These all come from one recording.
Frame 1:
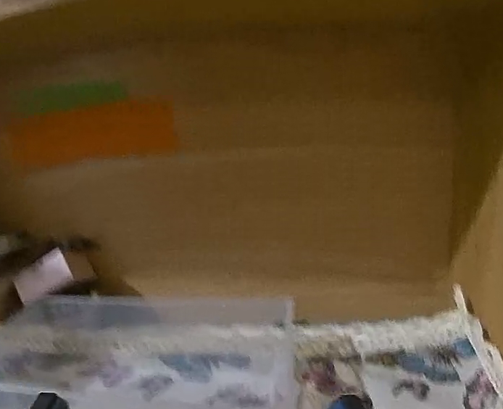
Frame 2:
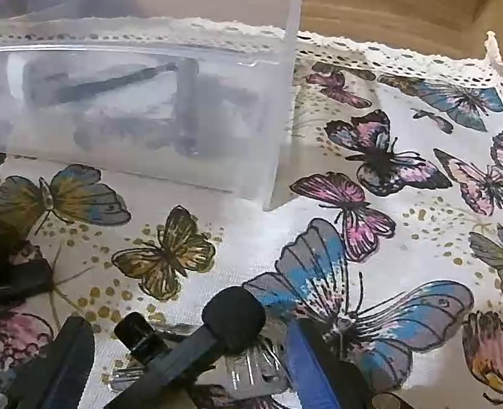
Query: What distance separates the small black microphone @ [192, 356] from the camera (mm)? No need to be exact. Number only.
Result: 106
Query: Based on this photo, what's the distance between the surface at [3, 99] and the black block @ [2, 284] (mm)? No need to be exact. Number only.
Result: 101
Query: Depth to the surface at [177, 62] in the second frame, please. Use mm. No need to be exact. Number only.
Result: 145
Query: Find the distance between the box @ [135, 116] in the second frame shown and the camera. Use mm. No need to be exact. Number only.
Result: 169
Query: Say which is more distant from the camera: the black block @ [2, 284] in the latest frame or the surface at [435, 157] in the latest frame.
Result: surface at [435, 157] in the latest frame
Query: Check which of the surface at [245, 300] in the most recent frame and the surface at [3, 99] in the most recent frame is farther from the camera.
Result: surface at [3, 99] in the most recent frame
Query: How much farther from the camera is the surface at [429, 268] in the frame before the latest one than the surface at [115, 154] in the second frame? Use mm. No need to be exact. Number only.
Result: 319
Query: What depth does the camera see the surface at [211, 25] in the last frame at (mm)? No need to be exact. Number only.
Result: 331
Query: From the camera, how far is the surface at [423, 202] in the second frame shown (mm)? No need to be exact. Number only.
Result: 201
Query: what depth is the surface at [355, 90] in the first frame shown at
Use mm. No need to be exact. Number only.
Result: 473
